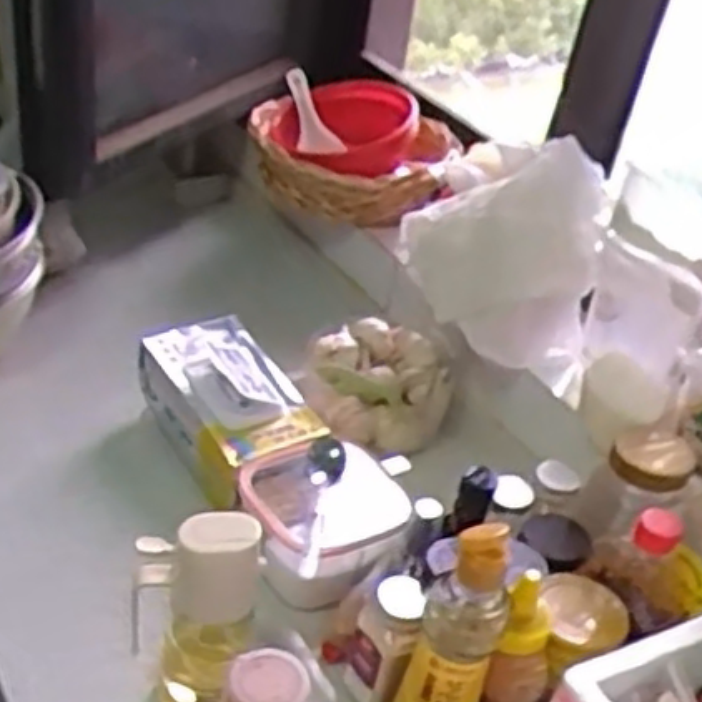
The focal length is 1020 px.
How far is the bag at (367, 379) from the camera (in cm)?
112.6
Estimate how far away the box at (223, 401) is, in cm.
105.9
